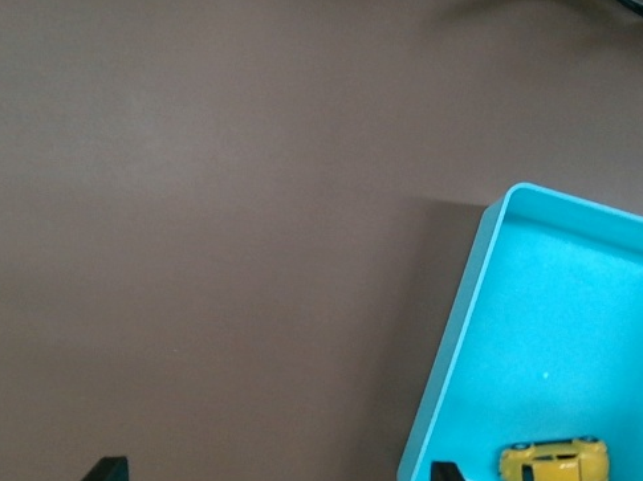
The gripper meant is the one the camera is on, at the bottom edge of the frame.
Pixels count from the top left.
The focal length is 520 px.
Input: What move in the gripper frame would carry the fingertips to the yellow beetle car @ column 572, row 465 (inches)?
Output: 10.2 to the right; 5.9 down; 12.1 forward
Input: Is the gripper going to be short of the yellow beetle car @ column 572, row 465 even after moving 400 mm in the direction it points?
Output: nope
